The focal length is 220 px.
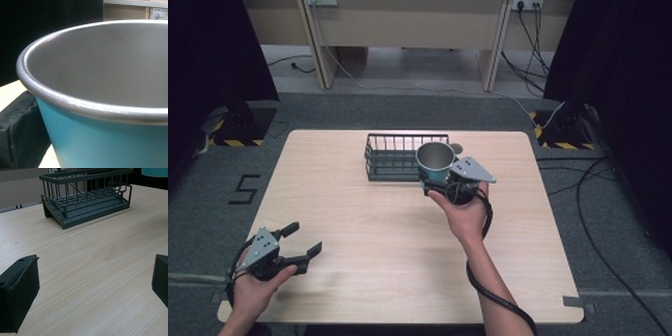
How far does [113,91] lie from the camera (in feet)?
0.462

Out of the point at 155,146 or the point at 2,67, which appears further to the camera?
the point at 2,67

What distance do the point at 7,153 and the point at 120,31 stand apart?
9.1cm

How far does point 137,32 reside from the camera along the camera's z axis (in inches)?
5.13

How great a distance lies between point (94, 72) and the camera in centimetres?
13.0

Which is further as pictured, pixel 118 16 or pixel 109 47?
pixel 118 16

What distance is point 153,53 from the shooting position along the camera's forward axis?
132 millimetres

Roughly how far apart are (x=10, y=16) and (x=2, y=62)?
0.807ft

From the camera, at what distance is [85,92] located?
126 mm

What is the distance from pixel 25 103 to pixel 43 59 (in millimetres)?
19

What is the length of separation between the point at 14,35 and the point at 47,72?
1.260m

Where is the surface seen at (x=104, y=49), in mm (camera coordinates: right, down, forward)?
(13, -21, 131)

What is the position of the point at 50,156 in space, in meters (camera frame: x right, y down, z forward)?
(-0.048, 0.107, 0.337)

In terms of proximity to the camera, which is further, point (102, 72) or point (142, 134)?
point (102, 72)

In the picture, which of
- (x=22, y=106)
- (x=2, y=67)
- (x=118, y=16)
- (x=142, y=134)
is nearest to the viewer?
(x=142, y=134)

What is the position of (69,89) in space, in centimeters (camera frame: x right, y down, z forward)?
(-0.7, 0.3, 11.1)

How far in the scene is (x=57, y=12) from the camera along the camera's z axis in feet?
4.808

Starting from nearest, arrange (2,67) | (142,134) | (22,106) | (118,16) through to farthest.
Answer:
(142,134) < (22,106) < (2,67) < (118,16)

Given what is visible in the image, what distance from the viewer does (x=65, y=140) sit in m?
0.063

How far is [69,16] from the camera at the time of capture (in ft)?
4.793

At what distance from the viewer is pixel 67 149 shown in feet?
0.216
